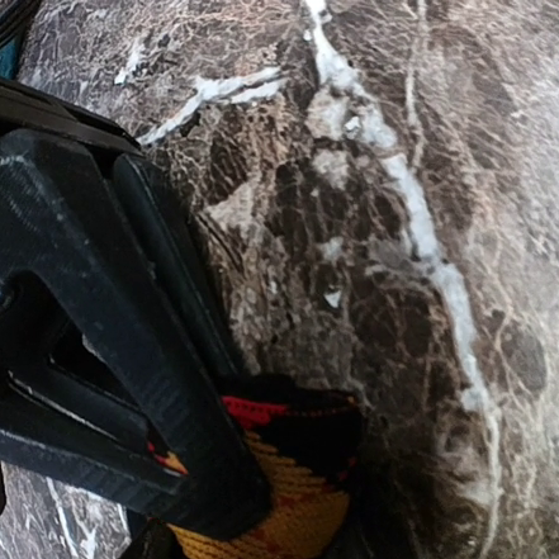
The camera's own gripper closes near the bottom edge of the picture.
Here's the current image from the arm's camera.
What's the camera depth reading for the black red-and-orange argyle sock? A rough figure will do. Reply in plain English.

I'd estimate 0.08 m.

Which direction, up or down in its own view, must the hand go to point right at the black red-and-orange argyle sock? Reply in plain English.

Up, in the image.

